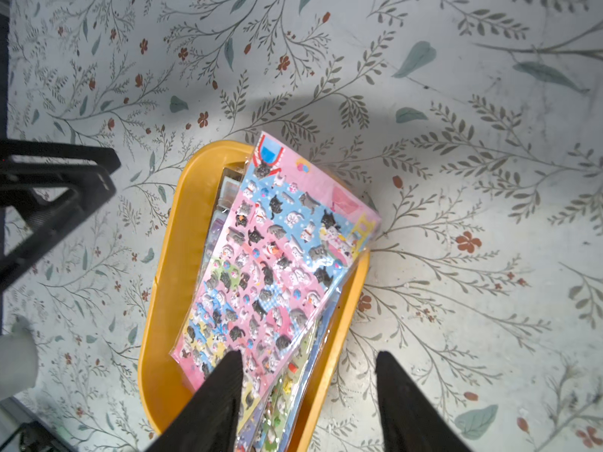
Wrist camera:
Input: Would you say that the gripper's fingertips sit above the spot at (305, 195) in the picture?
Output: No
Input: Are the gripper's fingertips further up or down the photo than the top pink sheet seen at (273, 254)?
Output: Down
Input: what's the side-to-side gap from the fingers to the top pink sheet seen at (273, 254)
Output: 2.7 centimeters to the left
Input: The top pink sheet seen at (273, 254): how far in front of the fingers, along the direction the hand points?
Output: Approx. 8.3 centimeters
